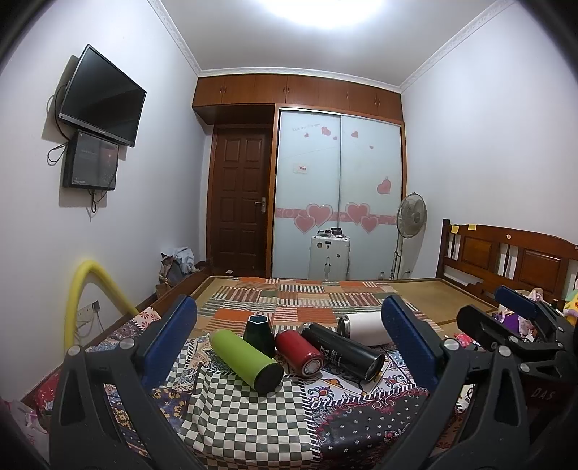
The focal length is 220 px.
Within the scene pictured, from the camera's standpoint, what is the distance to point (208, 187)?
2.846 meters

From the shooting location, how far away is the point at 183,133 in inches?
81.50

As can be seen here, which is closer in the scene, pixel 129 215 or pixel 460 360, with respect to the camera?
pixel 460 360

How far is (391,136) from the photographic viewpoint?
224.8 centimetres

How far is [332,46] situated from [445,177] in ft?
5.427

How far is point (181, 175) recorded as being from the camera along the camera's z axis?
85.68 inches

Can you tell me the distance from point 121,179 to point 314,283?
1526 millimetres

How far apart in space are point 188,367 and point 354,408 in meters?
0.317

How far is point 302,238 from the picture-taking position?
2372 millimetres

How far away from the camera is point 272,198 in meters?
2.301

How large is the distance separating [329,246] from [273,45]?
2100 millimetres

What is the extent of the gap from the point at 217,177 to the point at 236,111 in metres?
0.945

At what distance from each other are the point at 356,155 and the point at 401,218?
0.901 meters

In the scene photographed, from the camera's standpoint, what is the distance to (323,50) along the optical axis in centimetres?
166.5

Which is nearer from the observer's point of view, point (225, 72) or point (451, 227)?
point (451, 227)

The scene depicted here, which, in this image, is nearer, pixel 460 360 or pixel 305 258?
pixel 460 360

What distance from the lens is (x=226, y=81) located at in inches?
82.95

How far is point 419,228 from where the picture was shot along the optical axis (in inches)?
73.19

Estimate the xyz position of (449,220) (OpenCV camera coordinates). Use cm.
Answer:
(134.8, -10.3, 151.9)

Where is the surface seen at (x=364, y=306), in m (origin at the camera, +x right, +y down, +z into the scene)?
(0.410, 0.402, 1.116)

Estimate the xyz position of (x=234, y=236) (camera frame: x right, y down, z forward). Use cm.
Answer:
(-74.3, 5.4, 293.4)

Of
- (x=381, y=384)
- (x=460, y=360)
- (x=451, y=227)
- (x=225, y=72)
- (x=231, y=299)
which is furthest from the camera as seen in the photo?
(x=225, y=72)

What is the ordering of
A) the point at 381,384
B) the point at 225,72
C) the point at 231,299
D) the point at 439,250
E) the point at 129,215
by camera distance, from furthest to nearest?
the point at 225,72 → the point at 439,250 → the point at 129,215 → the point at 231,299 → the point at 381,384
